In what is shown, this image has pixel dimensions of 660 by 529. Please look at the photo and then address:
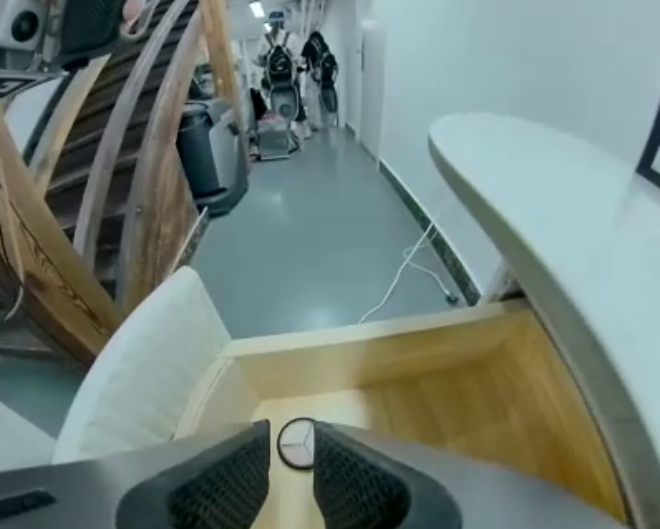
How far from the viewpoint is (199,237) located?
1358 mm

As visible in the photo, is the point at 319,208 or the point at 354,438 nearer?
the point at 354,438

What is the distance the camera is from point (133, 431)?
0.286ft

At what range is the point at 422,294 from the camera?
1.13 m

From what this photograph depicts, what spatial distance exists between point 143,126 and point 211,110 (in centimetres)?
45.8

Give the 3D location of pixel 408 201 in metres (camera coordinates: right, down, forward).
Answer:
(0.529, -0.426, 1.680)

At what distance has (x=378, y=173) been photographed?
2188 millimetres

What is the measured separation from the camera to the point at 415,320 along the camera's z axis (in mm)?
198

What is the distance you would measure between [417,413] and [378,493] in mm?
199

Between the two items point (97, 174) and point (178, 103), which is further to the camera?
point (178, 103)

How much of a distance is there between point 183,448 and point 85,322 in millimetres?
606

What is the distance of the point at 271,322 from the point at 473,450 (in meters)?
0.87

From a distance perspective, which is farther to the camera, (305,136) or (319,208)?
(305,136)

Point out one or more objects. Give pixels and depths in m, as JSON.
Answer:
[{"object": "open drawer", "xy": [476, 380], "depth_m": 0.253}]

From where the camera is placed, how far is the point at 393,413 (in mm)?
230

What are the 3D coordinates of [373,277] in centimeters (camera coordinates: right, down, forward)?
(21.0, 6.1, 119.6)

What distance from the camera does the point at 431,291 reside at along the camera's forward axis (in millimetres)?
1144

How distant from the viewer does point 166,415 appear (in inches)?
4.59
